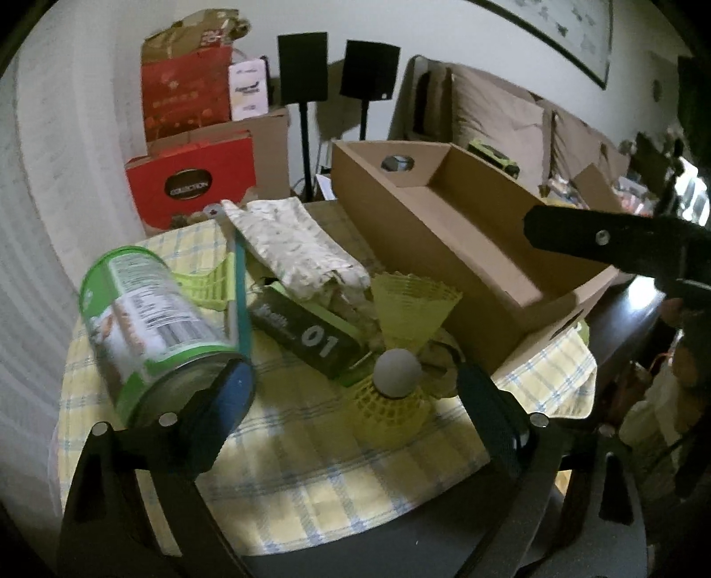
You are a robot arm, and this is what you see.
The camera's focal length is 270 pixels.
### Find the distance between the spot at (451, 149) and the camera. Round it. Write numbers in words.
Forty-three centimetres.

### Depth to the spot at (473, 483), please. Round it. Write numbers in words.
Fifteen centimetres.

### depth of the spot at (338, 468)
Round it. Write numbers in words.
Sixteen centimetres.

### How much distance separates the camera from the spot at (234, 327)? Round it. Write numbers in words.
Twenty-two centimetres.

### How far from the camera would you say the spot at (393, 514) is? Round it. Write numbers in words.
Thirteen centimetres.

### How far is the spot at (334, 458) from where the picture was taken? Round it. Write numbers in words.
Sixteen centimetres.

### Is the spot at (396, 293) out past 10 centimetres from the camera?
Yes.

